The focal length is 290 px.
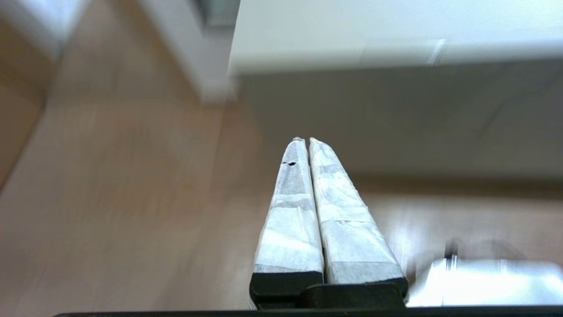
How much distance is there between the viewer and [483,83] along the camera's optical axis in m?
0.482

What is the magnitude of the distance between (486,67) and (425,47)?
0.100 metres

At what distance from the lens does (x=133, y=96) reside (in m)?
1.420

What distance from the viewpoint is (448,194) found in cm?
92.2

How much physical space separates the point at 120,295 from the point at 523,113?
1.246 meters

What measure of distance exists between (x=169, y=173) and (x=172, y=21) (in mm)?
586

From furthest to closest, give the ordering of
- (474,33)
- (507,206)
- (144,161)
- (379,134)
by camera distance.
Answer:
(144,161) → (507,206) → (379,134) → (474,33)

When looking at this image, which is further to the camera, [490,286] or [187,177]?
[187,177]

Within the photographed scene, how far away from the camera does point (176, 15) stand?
82.5 centimetres

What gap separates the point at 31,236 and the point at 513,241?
5.681 ft

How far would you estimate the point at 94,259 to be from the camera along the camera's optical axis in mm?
1069

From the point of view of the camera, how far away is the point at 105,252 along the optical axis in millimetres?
1076

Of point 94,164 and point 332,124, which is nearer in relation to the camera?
point 332,124

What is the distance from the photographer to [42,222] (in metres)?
1.183

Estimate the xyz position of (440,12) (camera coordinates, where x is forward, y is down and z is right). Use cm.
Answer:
(48.0, -25.4, 26.7)

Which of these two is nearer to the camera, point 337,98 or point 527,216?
point 337,98

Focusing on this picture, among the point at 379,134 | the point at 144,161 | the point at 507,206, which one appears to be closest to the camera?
the point at 379,134

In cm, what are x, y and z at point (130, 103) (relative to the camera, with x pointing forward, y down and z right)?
(140.0, -29.2, -74.0)

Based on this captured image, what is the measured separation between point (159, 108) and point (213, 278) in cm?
83.2

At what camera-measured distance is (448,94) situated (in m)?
0.512

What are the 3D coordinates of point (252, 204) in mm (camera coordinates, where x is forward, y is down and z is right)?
(1056, 154, -110)

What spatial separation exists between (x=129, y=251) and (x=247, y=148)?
0.582 m

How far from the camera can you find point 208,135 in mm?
1234
